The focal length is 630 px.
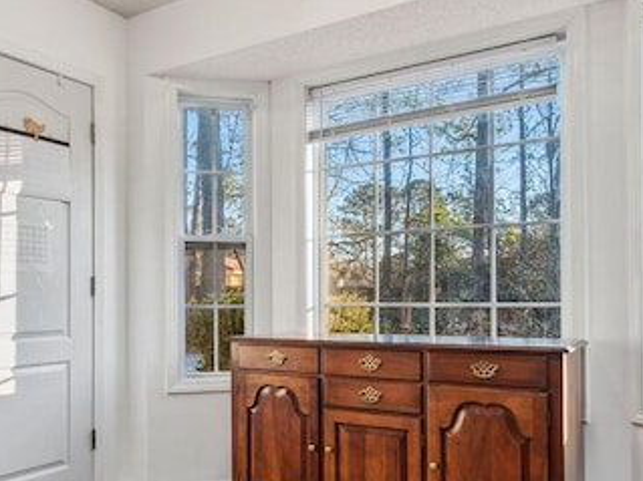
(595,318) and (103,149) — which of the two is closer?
(595,318)

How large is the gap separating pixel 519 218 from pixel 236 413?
5.13 ft

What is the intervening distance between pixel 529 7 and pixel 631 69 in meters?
0.47

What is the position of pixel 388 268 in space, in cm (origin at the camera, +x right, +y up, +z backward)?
(33, -16, -332)

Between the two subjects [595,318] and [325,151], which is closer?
[595,318]

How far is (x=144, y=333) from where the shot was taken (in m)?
3.30

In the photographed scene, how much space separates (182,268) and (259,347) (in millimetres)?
833

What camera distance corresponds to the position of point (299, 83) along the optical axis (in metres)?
3.55

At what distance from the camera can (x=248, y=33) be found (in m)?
3.14

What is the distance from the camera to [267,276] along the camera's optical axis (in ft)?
11.5

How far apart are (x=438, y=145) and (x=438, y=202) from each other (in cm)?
27

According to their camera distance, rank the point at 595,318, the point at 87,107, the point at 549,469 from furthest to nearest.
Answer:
the point at 87,107, the point at 595,318, the point at 549,469

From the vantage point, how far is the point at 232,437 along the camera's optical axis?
9.45 ft

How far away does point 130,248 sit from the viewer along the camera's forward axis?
338 centimetres

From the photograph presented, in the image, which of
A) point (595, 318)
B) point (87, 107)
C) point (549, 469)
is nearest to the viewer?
point (549, 469)

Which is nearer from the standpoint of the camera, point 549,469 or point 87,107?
point 549,469

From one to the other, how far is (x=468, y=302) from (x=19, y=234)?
84.1 inches

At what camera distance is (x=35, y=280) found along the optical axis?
2849mm

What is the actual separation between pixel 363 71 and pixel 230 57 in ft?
2.23

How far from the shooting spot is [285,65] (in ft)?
11.1

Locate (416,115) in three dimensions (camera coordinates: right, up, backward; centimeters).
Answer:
(45, 60, -330)

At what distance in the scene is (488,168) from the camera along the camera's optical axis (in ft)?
10.2

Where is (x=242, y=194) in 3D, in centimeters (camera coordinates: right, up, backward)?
(-45, 25, -356)
